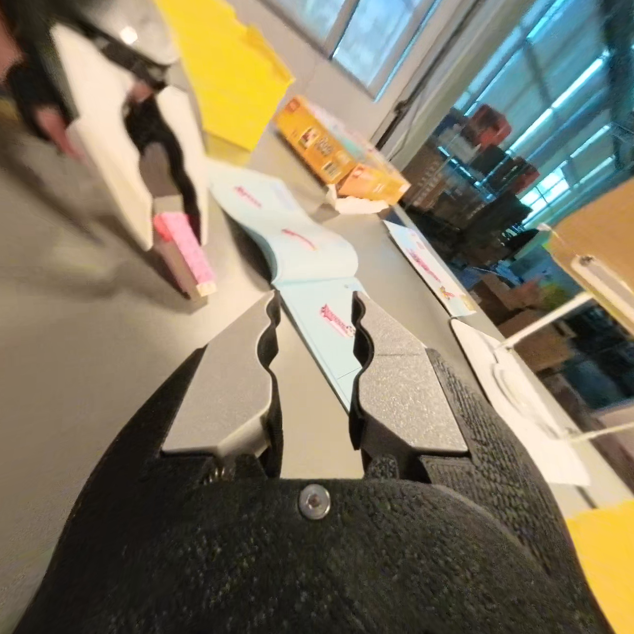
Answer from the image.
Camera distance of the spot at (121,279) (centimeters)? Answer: Approx. 16.6 centimeters.
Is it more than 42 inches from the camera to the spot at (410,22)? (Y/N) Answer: Y.
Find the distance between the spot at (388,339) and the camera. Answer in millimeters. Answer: Approx. 98 millimeters.
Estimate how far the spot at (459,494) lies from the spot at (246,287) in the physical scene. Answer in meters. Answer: Approx. 0.198 meters.
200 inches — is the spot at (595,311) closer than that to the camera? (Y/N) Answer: Y.
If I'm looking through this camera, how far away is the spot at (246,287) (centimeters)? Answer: Approx. 22.2 centimeters.
